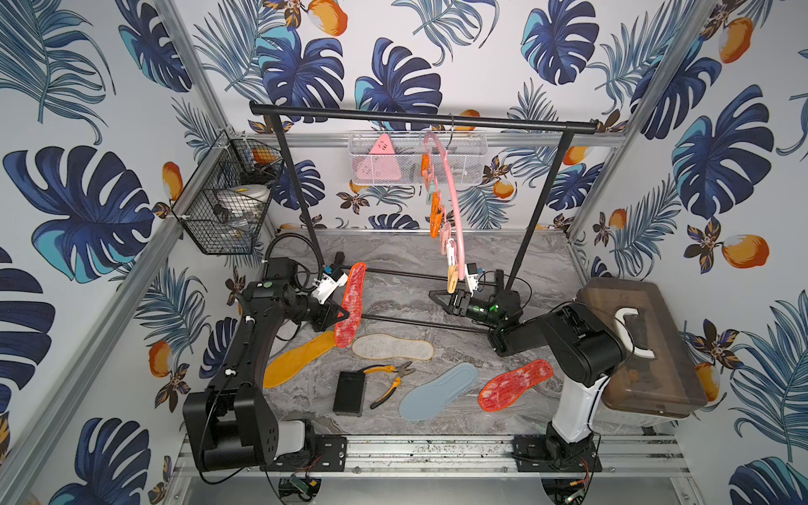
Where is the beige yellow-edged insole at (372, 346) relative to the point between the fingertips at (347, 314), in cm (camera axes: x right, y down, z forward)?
5.0, 11.4, 12.6
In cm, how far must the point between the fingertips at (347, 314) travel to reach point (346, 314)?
0.9
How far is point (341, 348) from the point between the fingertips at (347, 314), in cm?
17.9
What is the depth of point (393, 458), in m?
0.766
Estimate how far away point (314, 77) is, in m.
0.829
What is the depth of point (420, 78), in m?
0.831
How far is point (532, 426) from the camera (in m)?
0.807
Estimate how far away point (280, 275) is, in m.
0.653
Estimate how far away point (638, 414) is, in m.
0.709
